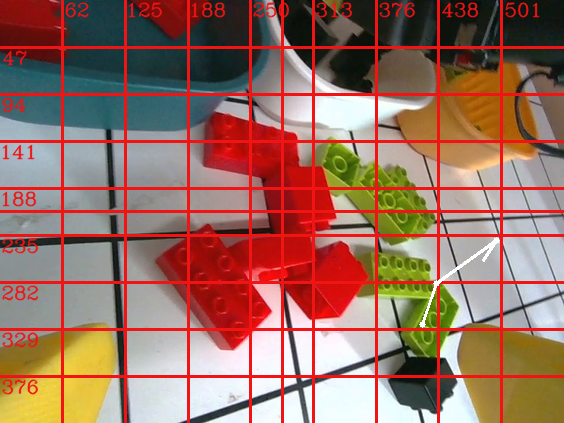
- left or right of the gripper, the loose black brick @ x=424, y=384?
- right
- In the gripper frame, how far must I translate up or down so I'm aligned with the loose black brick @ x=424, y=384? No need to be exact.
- down: 13 centimeters
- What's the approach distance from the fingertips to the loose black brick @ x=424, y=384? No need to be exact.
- around 8 centimeters
